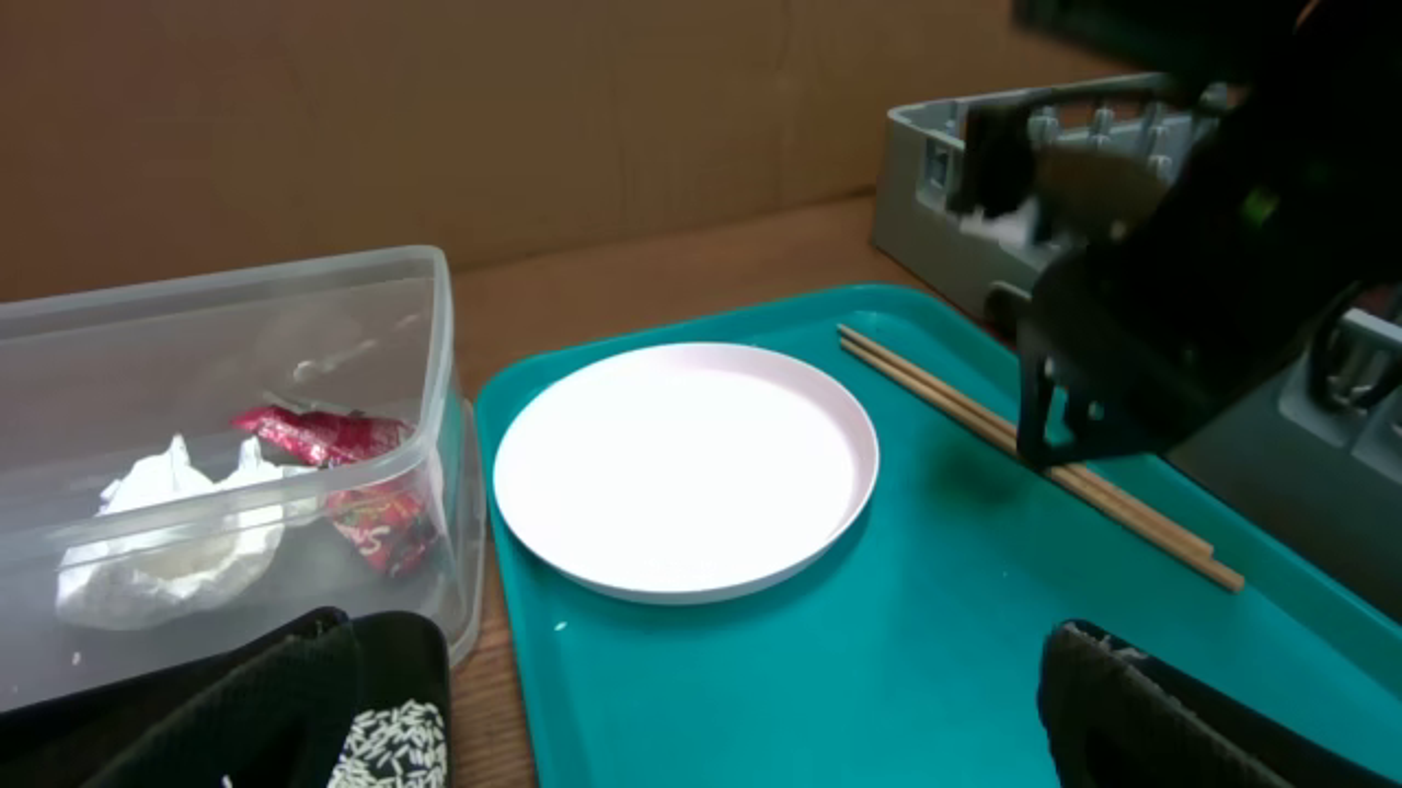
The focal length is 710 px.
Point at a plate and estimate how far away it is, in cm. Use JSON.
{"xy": [688, 460], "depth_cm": 36.8}
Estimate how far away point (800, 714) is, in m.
0.257
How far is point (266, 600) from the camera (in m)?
0.237
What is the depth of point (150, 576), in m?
0.222
